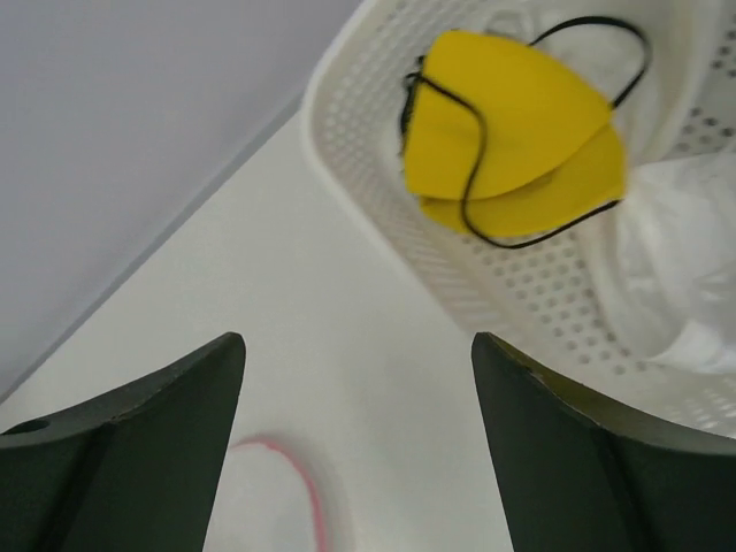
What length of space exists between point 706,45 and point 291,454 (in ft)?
1.326

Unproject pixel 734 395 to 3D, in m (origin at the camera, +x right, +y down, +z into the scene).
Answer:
(0.209, 0.066, 0.254)

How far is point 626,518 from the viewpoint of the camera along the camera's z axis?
2.51 inches

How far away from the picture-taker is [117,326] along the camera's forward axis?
0.552 meters

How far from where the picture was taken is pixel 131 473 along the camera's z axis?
7.9 centimetres

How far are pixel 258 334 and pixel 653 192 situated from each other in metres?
0.343

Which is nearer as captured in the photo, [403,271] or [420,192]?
[403,271]

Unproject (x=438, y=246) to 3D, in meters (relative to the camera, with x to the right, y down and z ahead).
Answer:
(0.055, -0.026, 0.348)

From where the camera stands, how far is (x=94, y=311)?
1.918 ft

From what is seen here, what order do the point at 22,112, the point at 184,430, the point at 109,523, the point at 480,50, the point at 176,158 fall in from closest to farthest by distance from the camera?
the point at 109,523
the point at 184,430
the point at 480,50
the point at 22,112
the point at 176,158

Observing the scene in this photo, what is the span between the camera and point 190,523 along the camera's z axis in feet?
0.342

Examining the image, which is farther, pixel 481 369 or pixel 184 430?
pixel 481 369

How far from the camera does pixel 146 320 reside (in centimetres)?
52.7

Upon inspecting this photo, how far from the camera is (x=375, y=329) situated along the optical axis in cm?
37.6

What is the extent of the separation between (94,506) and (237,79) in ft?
1.503

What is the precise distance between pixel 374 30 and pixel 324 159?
110 mm

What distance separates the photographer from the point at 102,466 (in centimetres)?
7.0

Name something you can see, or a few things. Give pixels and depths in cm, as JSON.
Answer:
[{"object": "bra", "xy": [507, 127], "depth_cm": 30.9}, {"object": "basket", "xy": [378, 230], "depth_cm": 29.3}]
